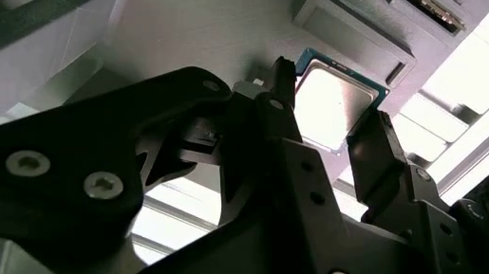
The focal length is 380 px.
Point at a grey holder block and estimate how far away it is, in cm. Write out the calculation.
Position in the image: (324, 16)
Edge pixels: (298, 3), (405, 75)
Span in the image = sqrt((405 - 298)^2 + (75 - 3)^2) = 129 px
Real span: about 6.0 cm
Distance = focal length * real span / span in the image = 380 * 6.0 / 129 = 17.7 cm
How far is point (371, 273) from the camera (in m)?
0.076
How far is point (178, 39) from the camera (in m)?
0.179
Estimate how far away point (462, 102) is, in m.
0.207
